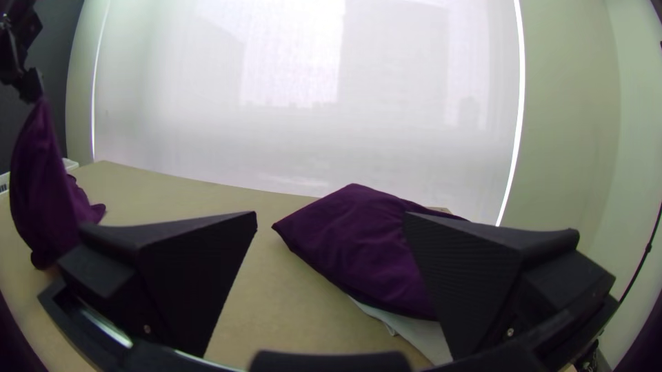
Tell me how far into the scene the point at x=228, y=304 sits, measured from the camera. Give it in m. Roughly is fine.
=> 0.21 metres from the camera.
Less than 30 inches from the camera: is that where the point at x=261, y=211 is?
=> yes
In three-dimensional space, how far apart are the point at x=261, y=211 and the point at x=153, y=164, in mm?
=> About 620 millimetres, straight-line.
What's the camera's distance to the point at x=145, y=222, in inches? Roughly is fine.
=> The camera is 13 inches from the point at x=145, y=222.
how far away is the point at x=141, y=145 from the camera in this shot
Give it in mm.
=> Close to 721 millimetres.
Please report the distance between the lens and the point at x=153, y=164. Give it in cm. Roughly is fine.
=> Maybe 73 centimetres.
